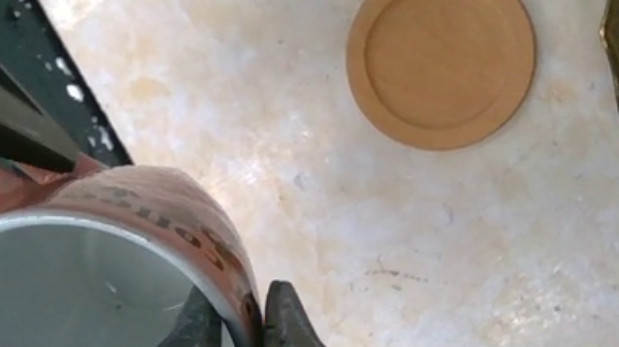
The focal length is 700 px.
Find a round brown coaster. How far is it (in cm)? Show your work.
Pixel: (440, 37)
Edges: (346, 55), (534, 55)
Size in pixels = 534 - 346 = 188 px
True size ~ 8.8 cm
Depth = focal length * true size / size in pixels = 700 * 8.8 / 188 = 32.8 cm
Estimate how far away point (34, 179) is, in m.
0.15
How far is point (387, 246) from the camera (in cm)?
36.3
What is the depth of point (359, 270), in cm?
36.9
